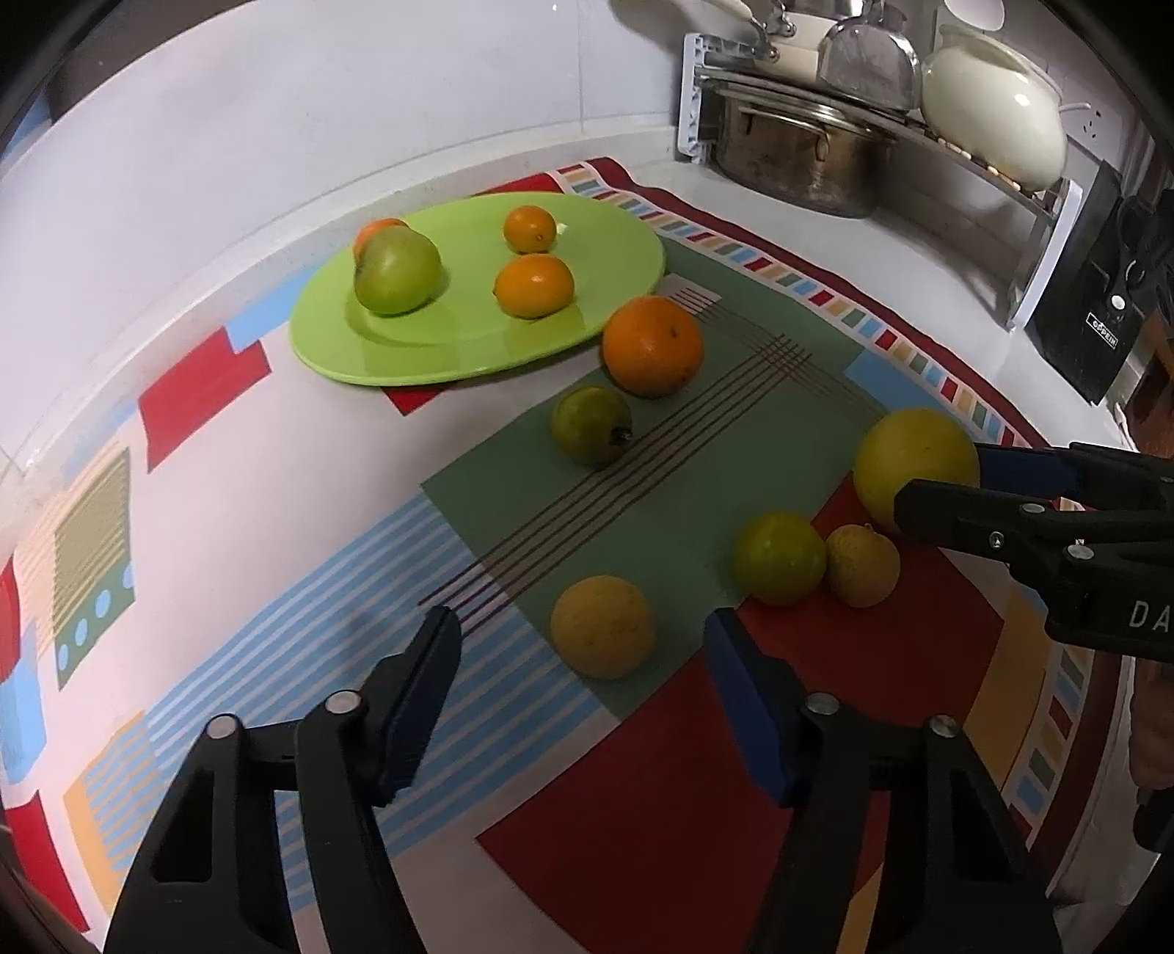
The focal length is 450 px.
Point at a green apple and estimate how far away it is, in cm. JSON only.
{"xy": [398, 270], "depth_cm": 19.3}
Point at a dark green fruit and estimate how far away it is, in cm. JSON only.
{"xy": [591, 424], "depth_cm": 15.0}
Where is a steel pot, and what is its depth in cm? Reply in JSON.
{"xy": [795, 153], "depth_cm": 29.3}
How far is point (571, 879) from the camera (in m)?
0.092
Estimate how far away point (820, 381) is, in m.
0.192
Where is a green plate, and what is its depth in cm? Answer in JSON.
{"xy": [412, 353], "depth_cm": 18.9}
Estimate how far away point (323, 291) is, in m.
0.224
